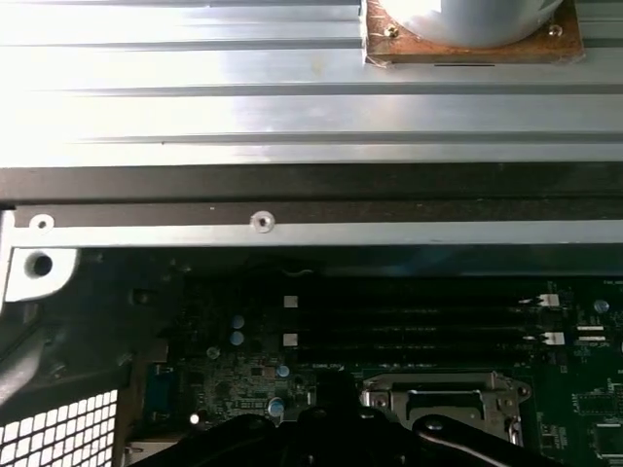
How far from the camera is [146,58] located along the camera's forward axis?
29.1cm

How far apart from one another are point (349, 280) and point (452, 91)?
16.2cm

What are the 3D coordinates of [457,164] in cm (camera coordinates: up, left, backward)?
(1.6, -3.2, -8.5)

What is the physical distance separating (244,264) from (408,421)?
4.72 inches

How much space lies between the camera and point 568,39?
0.279 meters

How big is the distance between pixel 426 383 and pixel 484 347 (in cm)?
3.9

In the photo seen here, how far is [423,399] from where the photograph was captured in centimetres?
20.9

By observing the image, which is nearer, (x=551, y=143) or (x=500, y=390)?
(x=500, y=390)

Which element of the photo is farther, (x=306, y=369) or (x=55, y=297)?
(x=306, y=369)

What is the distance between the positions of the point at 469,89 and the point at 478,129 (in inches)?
1.27

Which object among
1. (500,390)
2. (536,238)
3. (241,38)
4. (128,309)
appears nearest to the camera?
(536,238)

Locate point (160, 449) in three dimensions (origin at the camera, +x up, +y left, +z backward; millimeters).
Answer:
(-102, 73, -184)

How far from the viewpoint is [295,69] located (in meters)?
0.286

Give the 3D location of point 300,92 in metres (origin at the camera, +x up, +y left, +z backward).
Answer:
(0.107, 0.009, -0.282)

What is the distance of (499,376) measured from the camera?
0.211 metres

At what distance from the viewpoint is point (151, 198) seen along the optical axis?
86 mm

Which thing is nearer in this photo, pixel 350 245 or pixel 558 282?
pixel 350 245

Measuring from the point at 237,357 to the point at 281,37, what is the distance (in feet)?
0.769

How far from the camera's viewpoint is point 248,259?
184mm

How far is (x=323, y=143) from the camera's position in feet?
0.899

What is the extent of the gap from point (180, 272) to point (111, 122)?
164 millimetres

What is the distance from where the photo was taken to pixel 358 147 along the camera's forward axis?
0.273 meters

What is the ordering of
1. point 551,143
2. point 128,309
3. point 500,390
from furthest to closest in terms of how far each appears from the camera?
point 551,143, point 500,390, point 128,309
